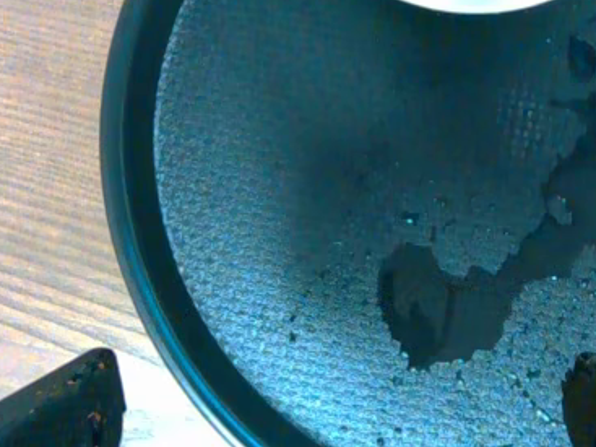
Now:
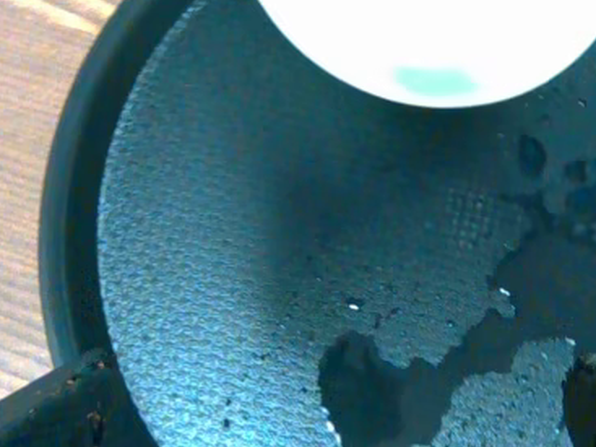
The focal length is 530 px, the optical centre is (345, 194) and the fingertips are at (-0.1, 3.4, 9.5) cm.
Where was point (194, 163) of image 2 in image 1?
[241, 90]
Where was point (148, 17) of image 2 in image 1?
out of view
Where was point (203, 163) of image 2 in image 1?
[250, 89]
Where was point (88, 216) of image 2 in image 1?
[144, 148]
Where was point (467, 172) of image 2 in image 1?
[515, 80]
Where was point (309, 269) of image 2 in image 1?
[362, 186]
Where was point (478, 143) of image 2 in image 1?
[525, 51]
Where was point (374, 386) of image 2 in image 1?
[433, 295]
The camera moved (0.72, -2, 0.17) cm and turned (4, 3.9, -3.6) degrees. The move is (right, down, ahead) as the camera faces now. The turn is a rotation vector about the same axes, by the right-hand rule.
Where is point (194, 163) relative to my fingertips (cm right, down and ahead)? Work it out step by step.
In image 1: (241, 90)
Lens distortion: small
Corrected for the turn = (241, 90) rotated by (-4, -3.9, 3.6) degrees = (210, 119)
Disparity in y = 119 − 163 = -44 px
Pixels from centre = 119 − 194 = -75 px
Depth = (focal length × move down − pixels from centre × move ahead) / disparity = (530 × (-2) − (-75) × 0.17) / (-44) = (-1060 − (-12.75)) / (-44) = -1047.25 / (-44) = 23.8 cm
Right of the camera = (x − centre x) × depth / focal length = (194 − 345) × 23.8 / 530 = -6.8 cm
Down from the camera = (y − centre y) × depth / focal length = (163 − 194) × 23.8 / 530 = -1.4 cm
From the fingertips = (right, down, depth) − fingertips = (-6.8, -1.4, 23.8) − (-0.1, 3.4, 9.5) = (-6.7, -4.8, 14.3) cm
Between the fingers? no
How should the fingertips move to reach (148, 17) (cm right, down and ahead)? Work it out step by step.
In image 1: out of view, so can't triangulate
Estimated depth ≈ 24.6 cm
Right of the camera = (x − centre x) × depth / focal length = (148 − 345) × 24.6 / 530 = -9.1 cm
Down from the camera = (y − centre y) × depth / focal length = (17 − 194) × 24.6 / 530 = -8.2 cm
From the fingertips = (right, down, depth) − fingertips = (-9.1, -8.2, 24.6) − (-0.1, 3.4, 9.5) = (-9.0, -11.6, 15.1) cm
Between the fingers? no
